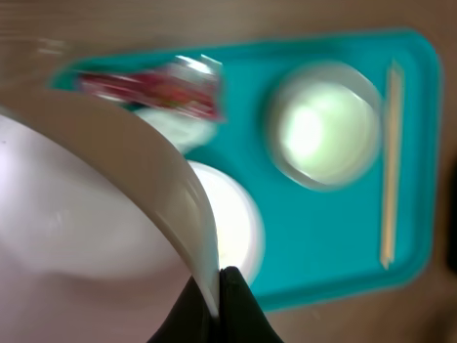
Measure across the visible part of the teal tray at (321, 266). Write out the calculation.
True size ≈ 30.5 cm
Edge pixels: (243, 44), (268, 308)
Apparent size = √((268 - 243)² + (308 - 44)²) = 265 px
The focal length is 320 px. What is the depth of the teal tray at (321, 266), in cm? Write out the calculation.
Distance from the camera = focal length · true size / apparent size = 320 · 30.5 / 265 = 36.8 cm
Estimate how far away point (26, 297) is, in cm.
12.6
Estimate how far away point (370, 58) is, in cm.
34.5
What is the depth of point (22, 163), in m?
0.120
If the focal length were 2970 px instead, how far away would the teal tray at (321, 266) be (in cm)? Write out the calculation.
Distance from the camera = focal length · true size / apparent size = 2970 · 30.5 / 265 = 341.8 cm
